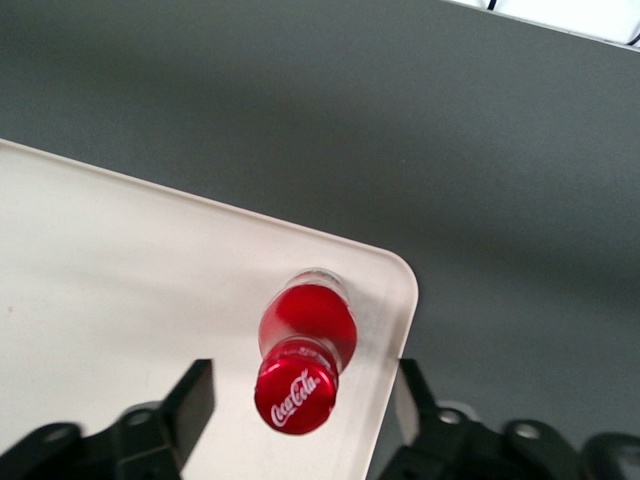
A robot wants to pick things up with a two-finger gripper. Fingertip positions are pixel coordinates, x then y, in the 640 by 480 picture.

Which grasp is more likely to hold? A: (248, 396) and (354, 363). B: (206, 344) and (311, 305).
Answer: A

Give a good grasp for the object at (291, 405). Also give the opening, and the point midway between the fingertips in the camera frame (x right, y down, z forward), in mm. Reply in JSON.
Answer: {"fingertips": [[240, 361], [355, 376]], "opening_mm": 55, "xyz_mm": [-13, 61, 184]}

